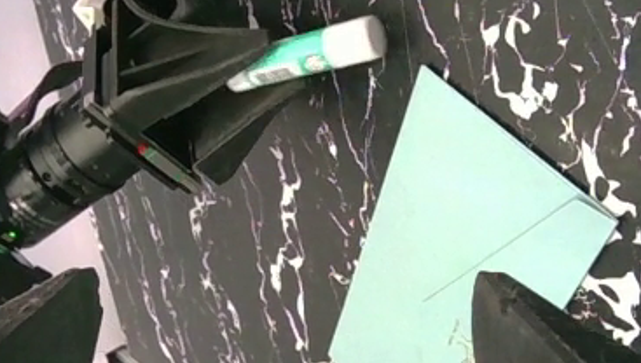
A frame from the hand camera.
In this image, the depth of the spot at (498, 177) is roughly 32.1 cm.
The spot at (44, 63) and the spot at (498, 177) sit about 59.3 cm from each other.
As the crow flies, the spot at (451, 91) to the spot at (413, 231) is 8.0 cm.
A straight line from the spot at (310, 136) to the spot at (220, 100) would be 5.9 cm long.
